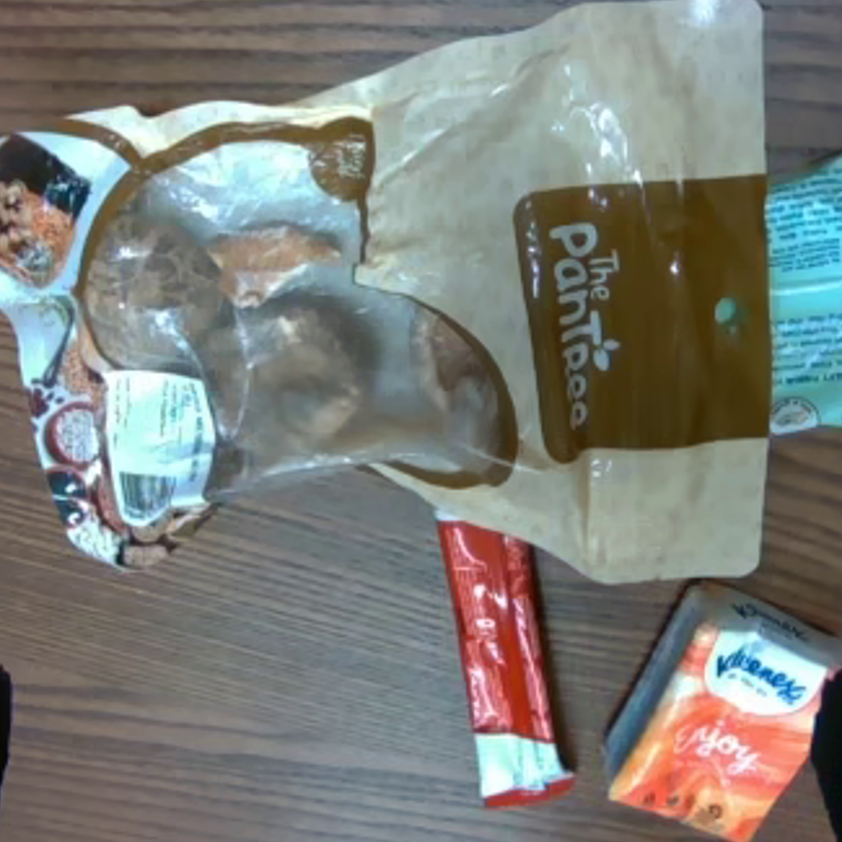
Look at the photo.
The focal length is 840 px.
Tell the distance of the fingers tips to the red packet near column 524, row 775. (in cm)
around 22.0 cm
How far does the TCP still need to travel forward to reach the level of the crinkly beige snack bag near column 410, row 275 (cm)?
around 14.9 cm
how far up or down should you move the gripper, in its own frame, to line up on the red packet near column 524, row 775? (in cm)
down 16.8 cm
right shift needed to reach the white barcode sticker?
no
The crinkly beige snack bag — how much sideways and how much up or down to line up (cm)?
left 0.3 cm, then up 0.7 cm
